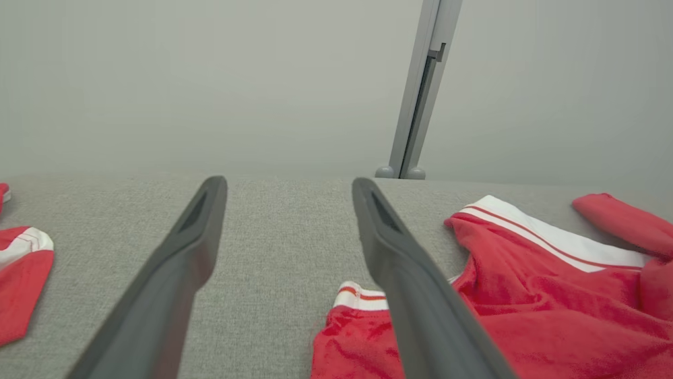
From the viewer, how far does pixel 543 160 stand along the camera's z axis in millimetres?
771

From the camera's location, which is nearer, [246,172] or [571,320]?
[571,320]

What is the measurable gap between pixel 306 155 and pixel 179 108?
275 millimetres

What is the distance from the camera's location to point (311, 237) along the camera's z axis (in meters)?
0.299

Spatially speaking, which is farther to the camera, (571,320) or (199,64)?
(199,64)

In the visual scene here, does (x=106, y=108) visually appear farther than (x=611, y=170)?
No

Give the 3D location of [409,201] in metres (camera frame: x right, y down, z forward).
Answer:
(0.080, 0.014, 0.380)

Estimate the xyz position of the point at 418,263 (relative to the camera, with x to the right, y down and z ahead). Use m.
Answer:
(0.018, 0.016, 0.077)

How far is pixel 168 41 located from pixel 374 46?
0.375m

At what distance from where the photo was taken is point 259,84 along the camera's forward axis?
60.9cm

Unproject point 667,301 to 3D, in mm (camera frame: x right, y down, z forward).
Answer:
(219, 74, 237)

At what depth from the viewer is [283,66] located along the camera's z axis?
0.597m

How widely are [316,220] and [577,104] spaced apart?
671 mm

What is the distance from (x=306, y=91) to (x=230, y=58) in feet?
0.505

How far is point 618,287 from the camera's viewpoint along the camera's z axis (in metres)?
0.254

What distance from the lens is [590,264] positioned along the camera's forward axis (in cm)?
29.3

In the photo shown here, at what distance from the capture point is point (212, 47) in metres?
0.564

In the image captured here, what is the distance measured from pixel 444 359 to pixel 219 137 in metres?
0.663

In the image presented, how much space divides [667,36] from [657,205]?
0.431 m

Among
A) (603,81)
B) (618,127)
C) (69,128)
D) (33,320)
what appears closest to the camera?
(33,320)

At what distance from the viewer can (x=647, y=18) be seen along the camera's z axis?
0.628m

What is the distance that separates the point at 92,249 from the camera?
0.826ft

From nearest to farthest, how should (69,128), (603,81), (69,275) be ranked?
1. (69,275)
2. (69,128)
3. (603,81)
